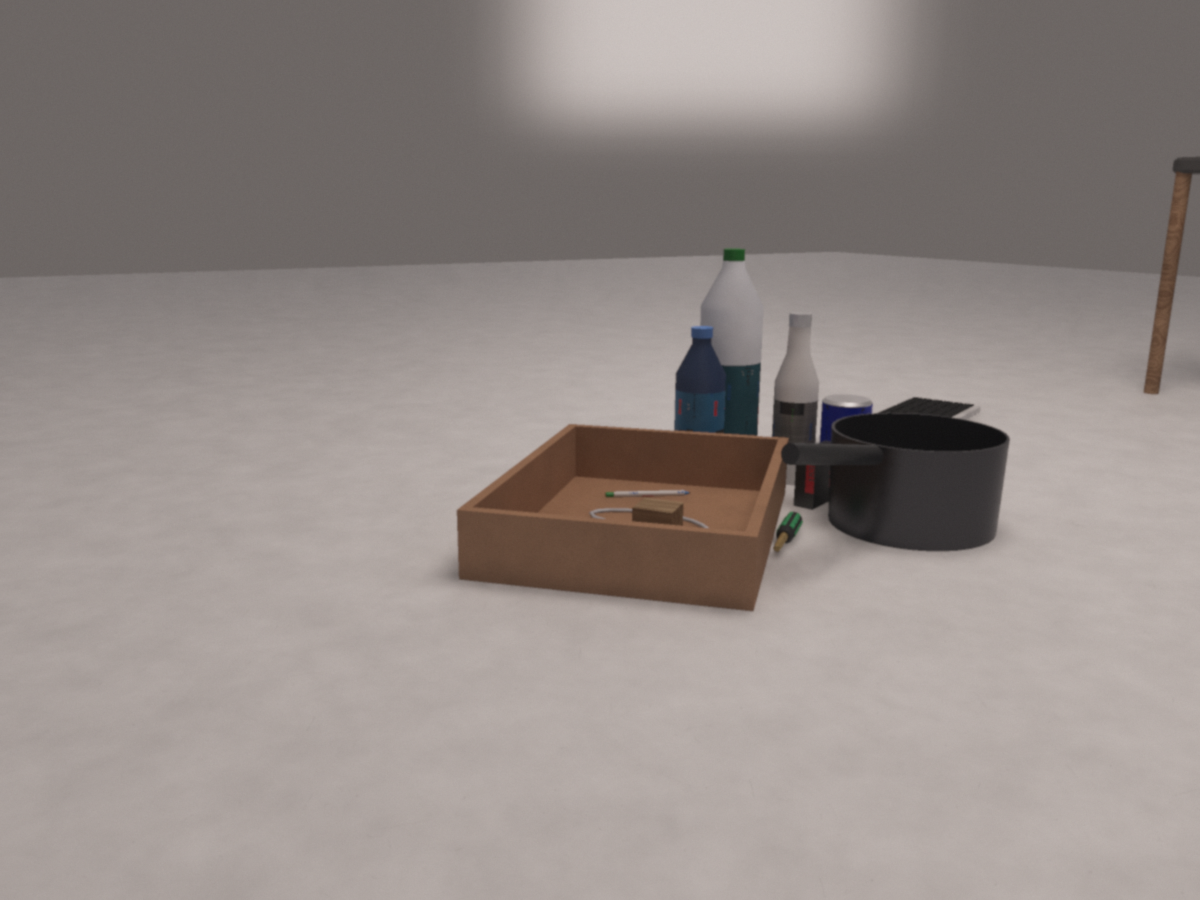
I want to know how far the screwdriver at (787, 529) is from the pen at (646, 493).
[A] 1.041 m
[B] 0.486 m
[C] 0.106 m
[D] 0.227 m
[D]
I want to know how far the pot at (912, 481) is from the bottle at (796, 389).
[A] 0.270 m
[B] 0.531 m
[A]
I want to know how far the surface at (776, 535) is from the surface at (911, 492).
[A] 0.057 m
[B] 0.034 m
[C] 0.094 m
[D] 0.155 m
[D]
